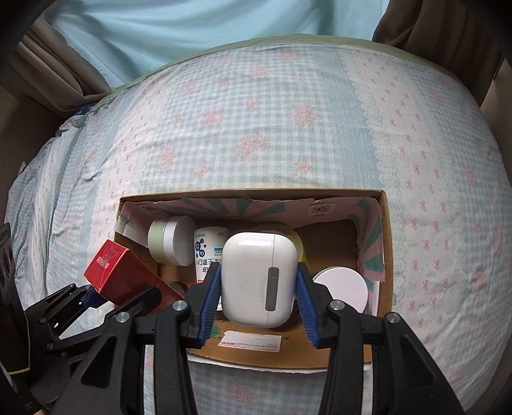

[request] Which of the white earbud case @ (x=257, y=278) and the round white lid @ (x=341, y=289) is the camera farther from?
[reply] the round white lid
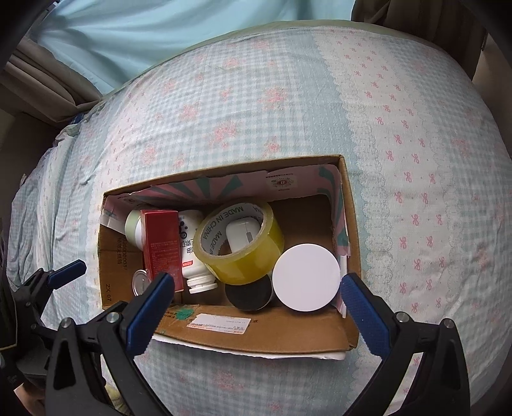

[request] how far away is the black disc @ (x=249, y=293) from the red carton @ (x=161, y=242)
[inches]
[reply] 4.6 in
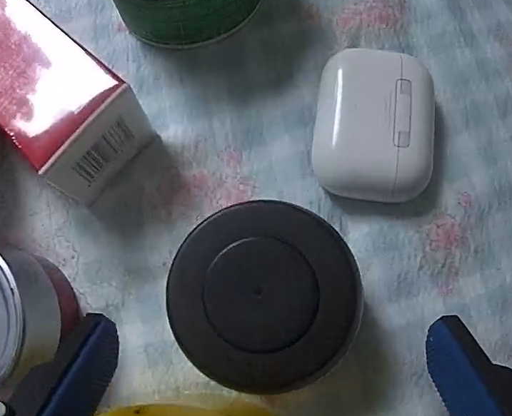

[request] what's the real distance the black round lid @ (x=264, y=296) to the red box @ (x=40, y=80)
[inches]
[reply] 4.1 in
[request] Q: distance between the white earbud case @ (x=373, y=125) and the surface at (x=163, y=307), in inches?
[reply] 3.8 in
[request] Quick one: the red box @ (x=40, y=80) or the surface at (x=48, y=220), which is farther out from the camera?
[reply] the surface at (x=48, y=220)
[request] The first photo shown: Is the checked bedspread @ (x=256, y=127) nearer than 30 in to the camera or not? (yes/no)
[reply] yes
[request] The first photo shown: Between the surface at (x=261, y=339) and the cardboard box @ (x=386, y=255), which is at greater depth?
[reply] the surface at (x=261, y=339)
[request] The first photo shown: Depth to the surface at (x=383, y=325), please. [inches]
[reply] 2.5 in
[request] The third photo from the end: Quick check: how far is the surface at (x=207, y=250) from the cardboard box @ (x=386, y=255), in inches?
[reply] 7.6 in
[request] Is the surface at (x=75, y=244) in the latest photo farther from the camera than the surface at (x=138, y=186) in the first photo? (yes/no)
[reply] no
